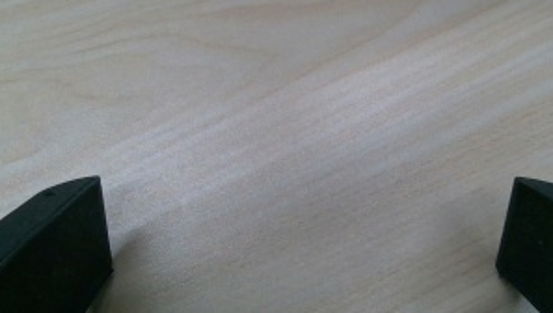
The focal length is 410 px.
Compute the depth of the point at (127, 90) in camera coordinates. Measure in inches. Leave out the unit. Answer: 6.5
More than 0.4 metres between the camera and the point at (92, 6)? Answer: no
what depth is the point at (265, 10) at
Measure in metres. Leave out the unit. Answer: 0.190
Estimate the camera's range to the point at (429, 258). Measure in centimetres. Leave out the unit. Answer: 14.8
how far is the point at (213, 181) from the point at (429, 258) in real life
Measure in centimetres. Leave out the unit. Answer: 8.5
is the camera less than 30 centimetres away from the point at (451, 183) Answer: yes
